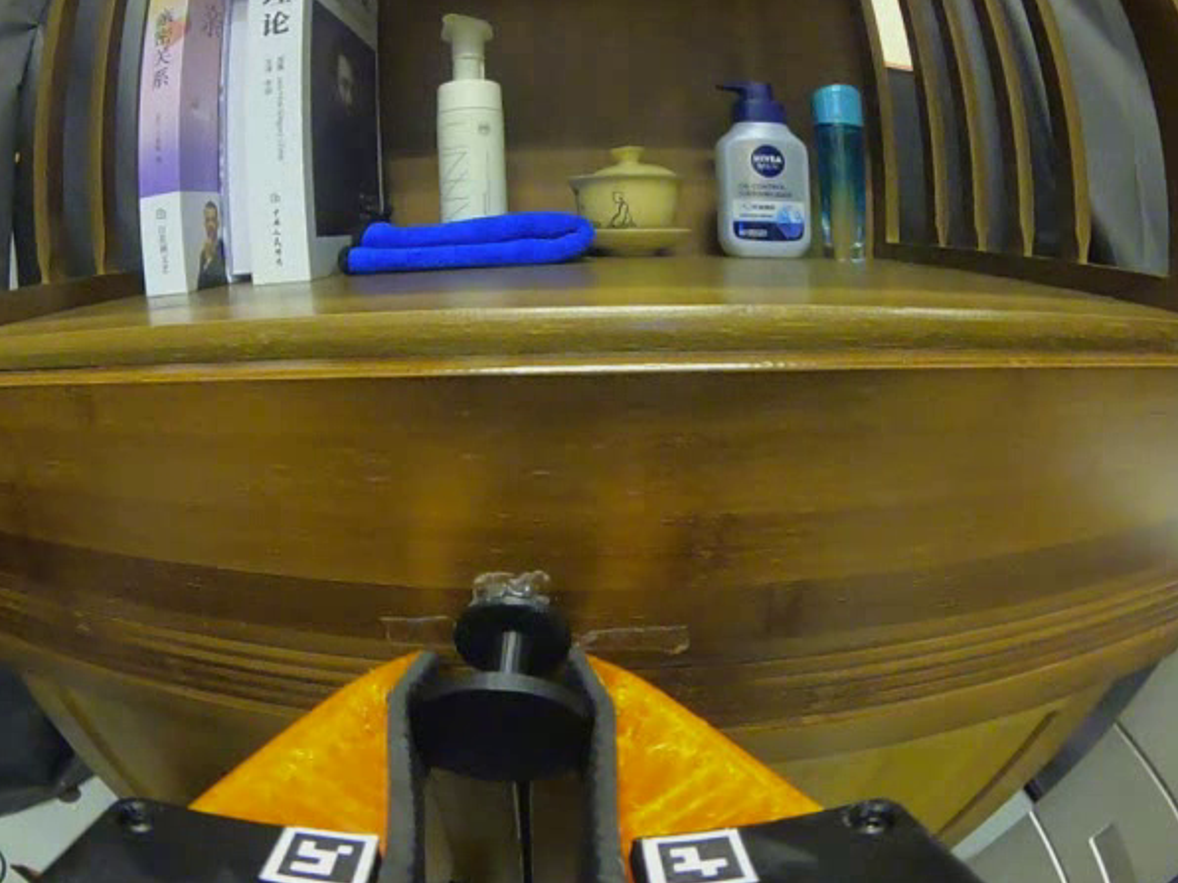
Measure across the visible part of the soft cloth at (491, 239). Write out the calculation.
Physical span ~ 13.5 cm
Edge pixels: (349, 248), (594, 234)
Span in pixels = sqrt((594 - 349)**2 + (248 - 234)**2) = 245 px
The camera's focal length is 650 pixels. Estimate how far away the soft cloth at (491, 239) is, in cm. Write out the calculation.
Depth = focal length * physical span / span in pixels = 650 * 13.5 / 245 = 35.8 cm
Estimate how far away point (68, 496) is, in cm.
16.4
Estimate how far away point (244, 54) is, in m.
0.302
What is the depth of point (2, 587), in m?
0.183
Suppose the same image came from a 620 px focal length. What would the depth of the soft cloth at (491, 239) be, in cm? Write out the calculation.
Depth = focal length * physical span / span in pixels = 620 * 13.5 / 245 = 34.2 cm
